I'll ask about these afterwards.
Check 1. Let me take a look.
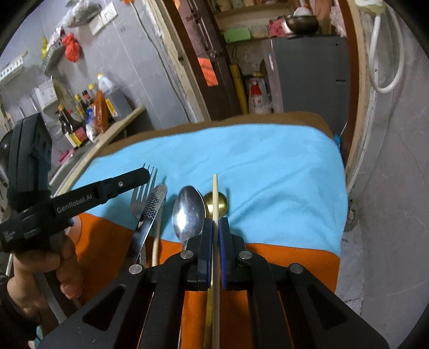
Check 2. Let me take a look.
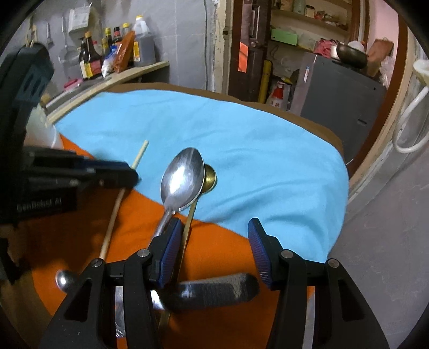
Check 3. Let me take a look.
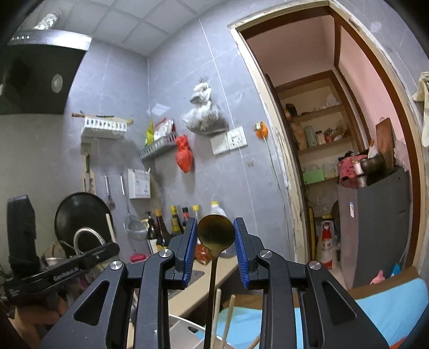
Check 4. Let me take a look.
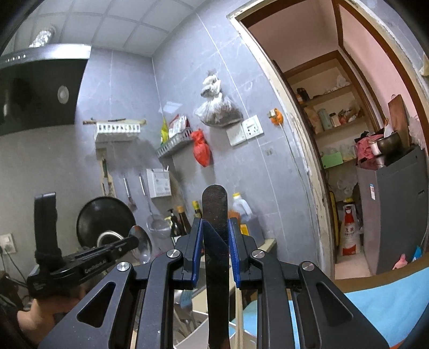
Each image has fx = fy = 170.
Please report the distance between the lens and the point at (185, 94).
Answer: 91.5 cm
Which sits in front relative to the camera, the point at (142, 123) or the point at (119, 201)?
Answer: the point at (119, 201)
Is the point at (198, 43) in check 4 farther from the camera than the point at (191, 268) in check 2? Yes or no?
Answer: yes
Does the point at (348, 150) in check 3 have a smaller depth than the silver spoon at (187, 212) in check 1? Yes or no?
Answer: no
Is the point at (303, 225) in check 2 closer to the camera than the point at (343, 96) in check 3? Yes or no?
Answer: yes
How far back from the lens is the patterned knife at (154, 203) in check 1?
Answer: 16.0 cm
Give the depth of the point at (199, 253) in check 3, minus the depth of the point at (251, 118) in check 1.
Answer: 45.6 cm
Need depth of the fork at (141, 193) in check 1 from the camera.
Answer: 18.3 cm
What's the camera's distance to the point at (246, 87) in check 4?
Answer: 67.1 cm
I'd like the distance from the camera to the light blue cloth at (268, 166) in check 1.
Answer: 16.3 cm
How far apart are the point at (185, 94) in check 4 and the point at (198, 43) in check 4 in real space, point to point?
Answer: 36.7 cm
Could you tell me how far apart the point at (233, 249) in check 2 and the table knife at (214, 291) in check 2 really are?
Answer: 3.4 cm
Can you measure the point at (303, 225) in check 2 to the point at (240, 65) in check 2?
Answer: 141.3 cm
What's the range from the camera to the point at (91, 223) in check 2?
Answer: 11.5 cm
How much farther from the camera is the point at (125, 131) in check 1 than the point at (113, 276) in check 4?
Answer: 57.9 cm
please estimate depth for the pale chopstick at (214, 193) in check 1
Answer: 14.7 cm
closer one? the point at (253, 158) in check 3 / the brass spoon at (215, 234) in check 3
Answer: the brass spoon at (215, 234) in check 3
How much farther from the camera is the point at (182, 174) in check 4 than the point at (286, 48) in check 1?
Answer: 45.6 cm
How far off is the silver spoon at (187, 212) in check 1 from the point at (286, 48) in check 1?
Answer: 90.4 cm
